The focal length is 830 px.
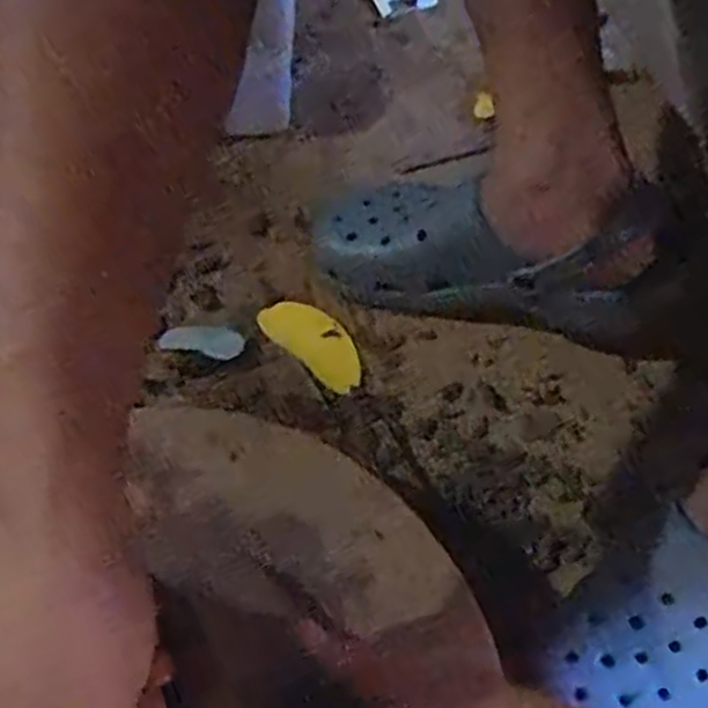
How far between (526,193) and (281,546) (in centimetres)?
29.4

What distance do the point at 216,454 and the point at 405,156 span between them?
0.40 meters

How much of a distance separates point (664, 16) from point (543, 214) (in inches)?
5.46

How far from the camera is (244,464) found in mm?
530

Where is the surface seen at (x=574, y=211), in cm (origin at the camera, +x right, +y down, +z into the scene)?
(14.8, -9.5, 59.4)

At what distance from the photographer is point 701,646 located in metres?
0.51

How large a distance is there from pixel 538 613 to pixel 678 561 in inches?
3.68

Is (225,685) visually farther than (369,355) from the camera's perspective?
No

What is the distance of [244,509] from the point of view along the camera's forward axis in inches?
20.07

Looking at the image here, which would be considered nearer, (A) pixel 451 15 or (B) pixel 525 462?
(B) pixel 525 462

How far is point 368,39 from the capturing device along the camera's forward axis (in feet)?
2.87

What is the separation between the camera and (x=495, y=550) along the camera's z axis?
586mm

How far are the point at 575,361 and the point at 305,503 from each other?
0.28m

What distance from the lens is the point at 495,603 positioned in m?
0.55

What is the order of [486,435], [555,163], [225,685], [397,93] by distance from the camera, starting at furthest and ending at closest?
1. [397,93]
2. [486,435]
3. [555,163]
4. [225,685]

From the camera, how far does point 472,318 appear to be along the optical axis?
0.71m

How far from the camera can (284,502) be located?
524mm

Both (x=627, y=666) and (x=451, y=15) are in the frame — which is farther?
(x=451, y=15)

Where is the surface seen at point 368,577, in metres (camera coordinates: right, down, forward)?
(0.009, 0.136, 0.494)

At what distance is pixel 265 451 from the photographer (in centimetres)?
54.1

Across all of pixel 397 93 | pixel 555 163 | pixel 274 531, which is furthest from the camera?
pixel 397 93

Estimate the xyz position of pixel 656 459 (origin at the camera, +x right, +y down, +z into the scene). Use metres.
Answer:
(0.223, 0.080, 0.631)

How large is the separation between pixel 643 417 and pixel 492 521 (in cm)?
14.8
